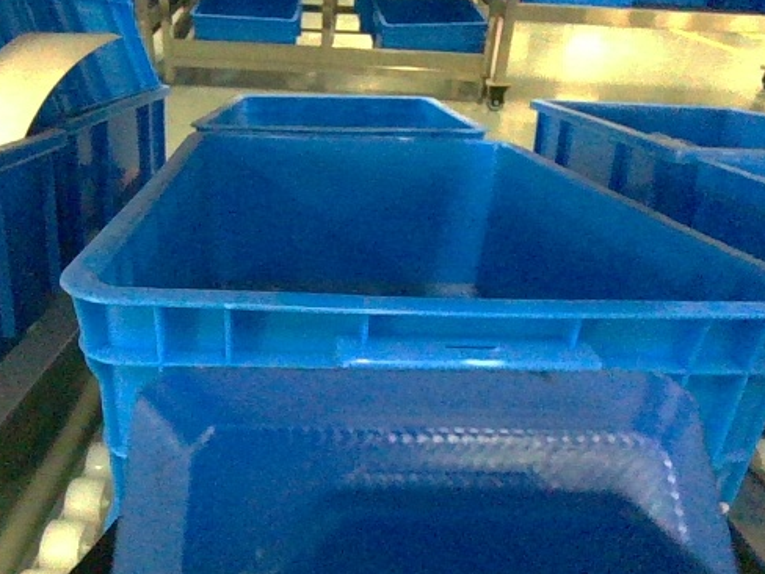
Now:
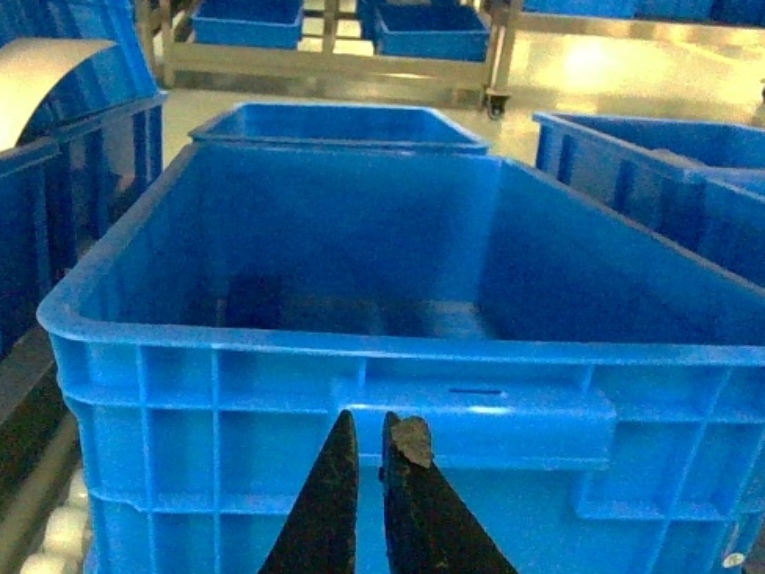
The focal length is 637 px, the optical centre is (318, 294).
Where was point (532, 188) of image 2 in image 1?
[527, 170]
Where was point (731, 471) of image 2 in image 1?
[713, 421]
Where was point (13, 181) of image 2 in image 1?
[23, 170]
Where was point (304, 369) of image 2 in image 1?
[310, 327]
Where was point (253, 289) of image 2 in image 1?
[257, 274]
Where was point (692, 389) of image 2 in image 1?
[674, 343]
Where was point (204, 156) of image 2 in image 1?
[208, 143]
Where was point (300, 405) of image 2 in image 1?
[306, 362]
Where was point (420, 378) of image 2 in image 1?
[419, 335]
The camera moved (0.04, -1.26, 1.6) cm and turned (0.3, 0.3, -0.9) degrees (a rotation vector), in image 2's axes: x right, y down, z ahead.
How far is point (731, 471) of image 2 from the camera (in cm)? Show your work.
Match in image 1: (713, 421)
Lens distortion: small
Without the rotation = (713, 421) rotated by (-0.3, -0.3, 0.9) degrees = (707, 430)
Disparity in y = 430 − 471 = -41 px
Pixels from centre = 430 − 294 = 136 px
Depth = (focal length × move down − pixels from centre × move ahead) ÷ disparity = (637 × (-1.26) − 136 × 1.6) ÷ (-41) = (-802.62 − 217.6) ÷ (-41) = -1020.22 ÷ (-41) = 24.9 cm
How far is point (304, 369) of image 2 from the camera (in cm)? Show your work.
Match in image 1: (310, 327)
Lens distortion: small
Without the rotation = (310, 327) rotated by (-0.3, -0.3, 0.9) degrees = (306, 330)
Disparity in y = 330 − 369 = -39 px
Pixels from centre = 330 − 294 = 36 px
Depth = (focal length × move down − pixels from centre × move ahead) ÷ disparity = (637 × (-1.26) − 36 × 1.6) ÷ (-39) = (-802.62 − 57.6) ÷ (-39) = -860.22 ÷ (-39) = 22.1 cm
